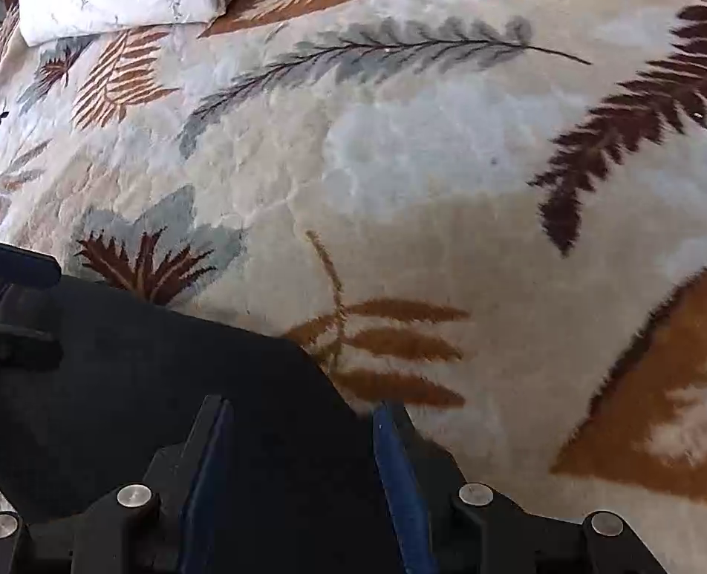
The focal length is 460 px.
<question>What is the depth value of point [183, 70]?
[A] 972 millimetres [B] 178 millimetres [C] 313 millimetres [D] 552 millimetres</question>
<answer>[C]</answer>
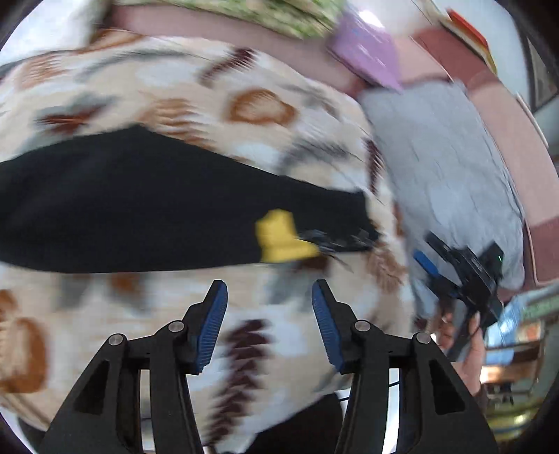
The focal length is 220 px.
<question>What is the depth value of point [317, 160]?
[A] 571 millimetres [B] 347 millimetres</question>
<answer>[B]</answer>
